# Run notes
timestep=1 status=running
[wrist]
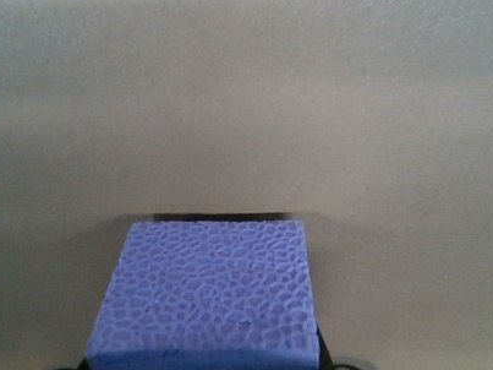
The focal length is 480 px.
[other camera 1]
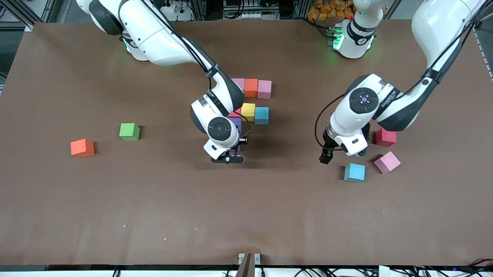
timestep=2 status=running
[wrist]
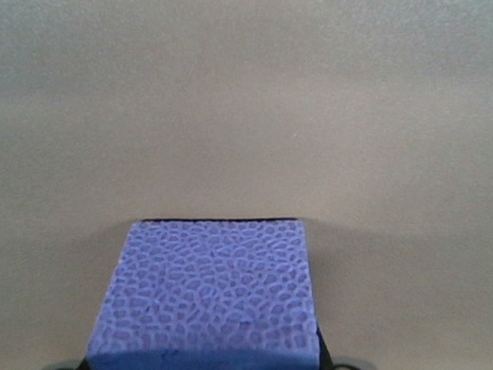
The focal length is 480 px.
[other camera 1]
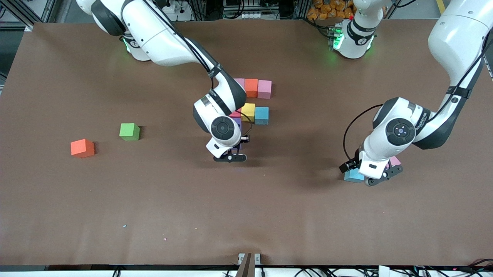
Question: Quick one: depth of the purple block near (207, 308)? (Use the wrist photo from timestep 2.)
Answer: 12.8 centimeters.

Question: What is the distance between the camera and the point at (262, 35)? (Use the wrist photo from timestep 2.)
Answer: 14.4 centimeters.

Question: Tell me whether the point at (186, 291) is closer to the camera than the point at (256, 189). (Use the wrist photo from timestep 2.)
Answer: Yep.

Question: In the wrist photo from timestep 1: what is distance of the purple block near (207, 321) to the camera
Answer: 12.4 centimeters.

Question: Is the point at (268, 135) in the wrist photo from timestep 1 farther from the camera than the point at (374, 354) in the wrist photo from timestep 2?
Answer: Nope.

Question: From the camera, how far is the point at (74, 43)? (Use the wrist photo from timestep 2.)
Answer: 14.7 centimeters.

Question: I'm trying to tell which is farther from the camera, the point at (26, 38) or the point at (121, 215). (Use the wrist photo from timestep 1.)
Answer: The point at (121, 215).

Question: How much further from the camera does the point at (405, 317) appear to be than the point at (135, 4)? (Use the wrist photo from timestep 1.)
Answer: 4.3 centimeters.

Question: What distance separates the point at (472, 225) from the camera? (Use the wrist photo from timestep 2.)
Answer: 16.8 centimeters.

